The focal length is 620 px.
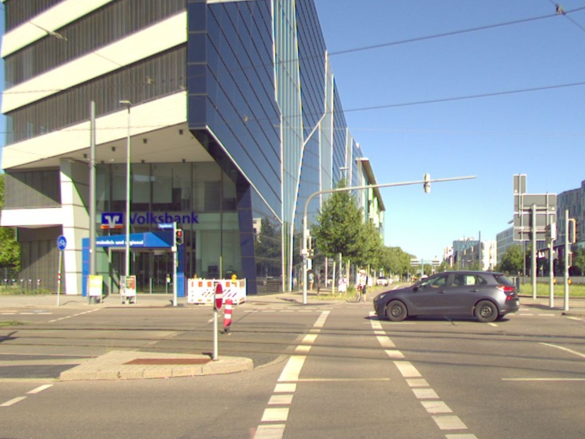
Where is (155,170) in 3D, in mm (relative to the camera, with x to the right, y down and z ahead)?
(-8727, -2982, 41325)

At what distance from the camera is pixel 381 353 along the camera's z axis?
10.9 meters

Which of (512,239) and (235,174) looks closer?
(512,239)

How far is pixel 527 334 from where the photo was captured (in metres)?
14.1

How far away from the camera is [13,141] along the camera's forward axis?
43251mm

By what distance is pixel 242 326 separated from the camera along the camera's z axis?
1782 cm

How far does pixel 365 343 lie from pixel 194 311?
13258 mm

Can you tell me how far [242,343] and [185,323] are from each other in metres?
7.34

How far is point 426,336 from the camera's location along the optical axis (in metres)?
14.2

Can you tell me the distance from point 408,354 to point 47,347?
7.23 metres

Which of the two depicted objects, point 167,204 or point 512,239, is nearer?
point 512,239

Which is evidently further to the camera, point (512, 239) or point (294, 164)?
point (294, 164)

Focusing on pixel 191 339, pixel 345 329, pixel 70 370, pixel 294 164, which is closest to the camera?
pixel 70 370

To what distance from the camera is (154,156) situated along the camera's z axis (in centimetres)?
3811

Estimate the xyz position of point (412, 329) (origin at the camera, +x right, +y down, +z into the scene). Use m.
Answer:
(3.15, 2.78, 15.91)

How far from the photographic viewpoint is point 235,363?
9145 mm

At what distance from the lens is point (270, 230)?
60.0 meters

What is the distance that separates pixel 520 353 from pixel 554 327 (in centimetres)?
596

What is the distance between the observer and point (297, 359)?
33.3 feet

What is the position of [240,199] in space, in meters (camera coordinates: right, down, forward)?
(-2.95, -1.07, 36.63)

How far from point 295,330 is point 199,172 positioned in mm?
26063

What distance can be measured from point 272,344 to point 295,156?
3900cm

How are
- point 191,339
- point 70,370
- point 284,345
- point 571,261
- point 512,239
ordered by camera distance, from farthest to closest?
point 512,239 → point 571,261 → point 191,339 → point 284,345 → point 70,370
